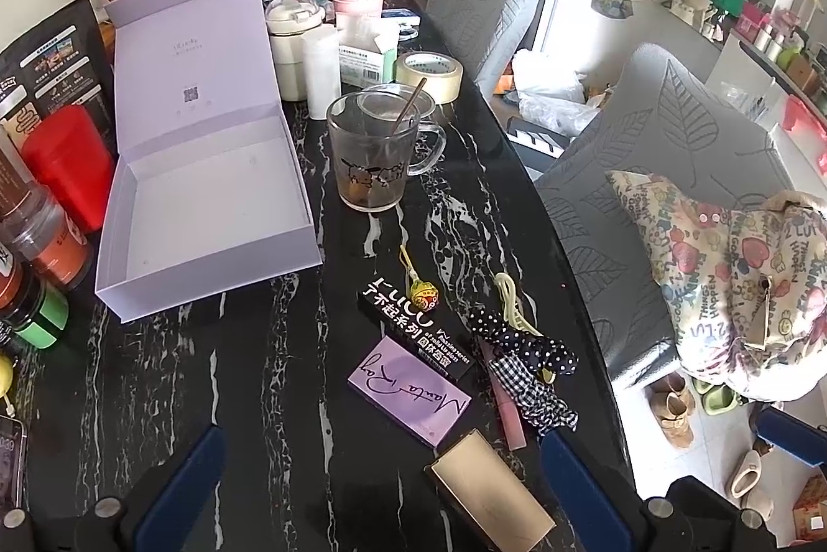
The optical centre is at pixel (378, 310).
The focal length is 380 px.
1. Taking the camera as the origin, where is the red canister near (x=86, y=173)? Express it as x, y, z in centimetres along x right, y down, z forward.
(-34.5, -16.6, 32.7)
